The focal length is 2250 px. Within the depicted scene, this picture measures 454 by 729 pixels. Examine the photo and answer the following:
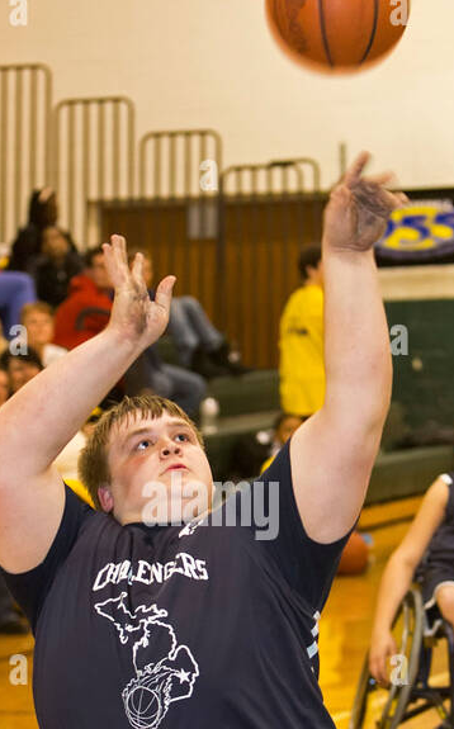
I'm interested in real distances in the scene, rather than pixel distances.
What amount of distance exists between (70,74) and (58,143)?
563mm

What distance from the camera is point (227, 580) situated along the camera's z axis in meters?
3.19

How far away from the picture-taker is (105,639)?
315 cm

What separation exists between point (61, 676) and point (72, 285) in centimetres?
969

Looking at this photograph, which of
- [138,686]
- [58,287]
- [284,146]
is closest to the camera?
[138,686]

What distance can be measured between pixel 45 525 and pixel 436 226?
13983mm

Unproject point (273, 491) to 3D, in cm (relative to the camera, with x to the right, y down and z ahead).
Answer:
(7, 18, 320)

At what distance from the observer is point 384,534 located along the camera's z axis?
14.1 m

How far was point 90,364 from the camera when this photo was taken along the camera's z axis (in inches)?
124

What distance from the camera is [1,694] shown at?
338 inches

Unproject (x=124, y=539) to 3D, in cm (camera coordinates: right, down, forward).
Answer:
(-15, 26, 329)

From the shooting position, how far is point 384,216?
3059 mm

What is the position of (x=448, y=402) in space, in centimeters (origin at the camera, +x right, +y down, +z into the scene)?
(162, 28, 1649)

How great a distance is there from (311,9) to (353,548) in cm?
781

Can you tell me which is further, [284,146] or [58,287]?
[284,146]

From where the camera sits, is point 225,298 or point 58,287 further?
point 225,298

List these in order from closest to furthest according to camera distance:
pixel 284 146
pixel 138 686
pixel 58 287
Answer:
1. pixel 138 686
2. pixel 58 287
3. pixel 284 146

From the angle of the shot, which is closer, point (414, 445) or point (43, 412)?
point (43, 412)

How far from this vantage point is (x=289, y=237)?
17125 mm

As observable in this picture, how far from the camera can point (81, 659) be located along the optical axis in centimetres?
315

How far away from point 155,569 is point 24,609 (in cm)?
24

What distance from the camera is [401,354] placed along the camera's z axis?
15726 millimetres

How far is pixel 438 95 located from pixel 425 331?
1822 millimetres
